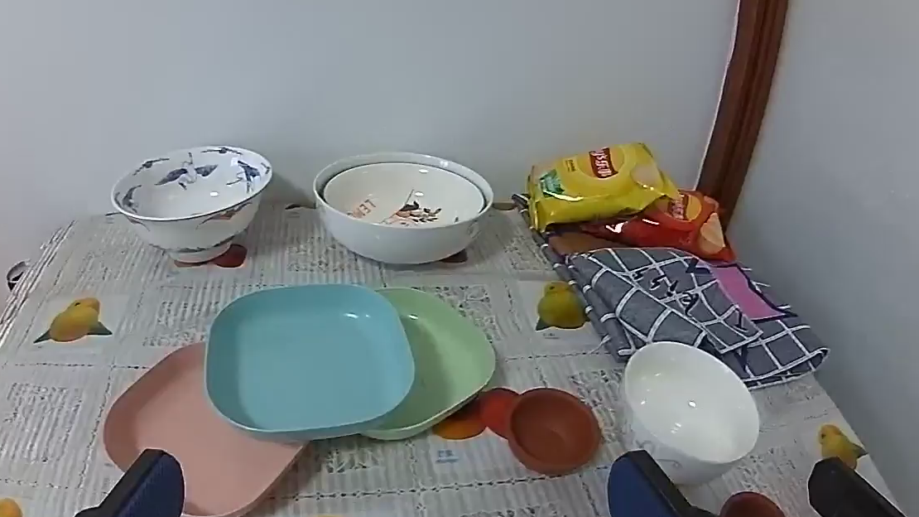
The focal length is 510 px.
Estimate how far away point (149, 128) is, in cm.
54.9
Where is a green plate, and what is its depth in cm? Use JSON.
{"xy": [454, 355], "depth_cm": 43.4}
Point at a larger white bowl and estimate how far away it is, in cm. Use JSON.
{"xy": [693, 412], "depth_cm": 37.2}
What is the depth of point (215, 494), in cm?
31.1
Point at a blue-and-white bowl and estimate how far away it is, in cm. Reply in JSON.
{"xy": [168, 187], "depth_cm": 55.5}
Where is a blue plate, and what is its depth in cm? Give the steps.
Location: (297, 363)
Edge pixels: (206, 370), (411, 354)
Span in pixels = sqrt((411 - 206)^2 + (370 - 354)^2) = 206 px
True span ≈ 14.4 cm
Depth = focal length * true span / span in pixels = 510 * 14.4 / 206 = 35.7 cm
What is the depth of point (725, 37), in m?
0.572
